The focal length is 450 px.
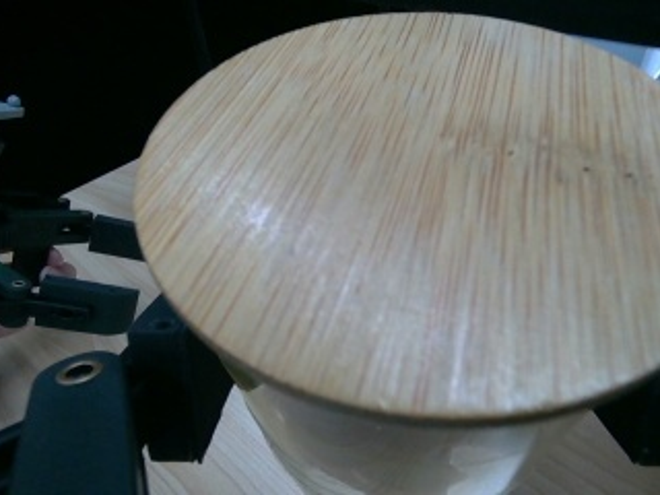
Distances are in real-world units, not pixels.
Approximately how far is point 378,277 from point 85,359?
0.048 meters

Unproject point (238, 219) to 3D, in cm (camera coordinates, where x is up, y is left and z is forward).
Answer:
(0.4, 1.2, 5.8)

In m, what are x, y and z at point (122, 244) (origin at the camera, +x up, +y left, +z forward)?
(0.002, 0.137, 0.307)

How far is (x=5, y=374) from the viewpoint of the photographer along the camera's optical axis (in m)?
0.299

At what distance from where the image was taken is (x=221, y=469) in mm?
237

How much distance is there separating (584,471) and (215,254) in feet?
0.788

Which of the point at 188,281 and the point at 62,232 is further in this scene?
the point at 62,232

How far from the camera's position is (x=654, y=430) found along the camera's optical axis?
0.069 meters

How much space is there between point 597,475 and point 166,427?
22.5cm

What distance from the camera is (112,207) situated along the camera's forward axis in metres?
0.427

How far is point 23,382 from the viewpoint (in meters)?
0.293

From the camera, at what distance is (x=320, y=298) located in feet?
0.165

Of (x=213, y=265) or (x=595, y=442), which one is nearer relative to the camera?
(x=213, y=265)

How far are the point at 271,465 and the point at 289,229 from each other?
214 millimetres

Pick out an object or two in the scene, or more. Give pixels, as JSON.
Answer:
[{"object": "lid", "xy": [438, 207]}]

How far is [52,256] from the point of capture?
0.297 metres

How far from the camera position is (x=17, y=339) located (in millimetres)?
321

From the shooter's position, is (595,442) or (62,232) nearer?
(595,442)
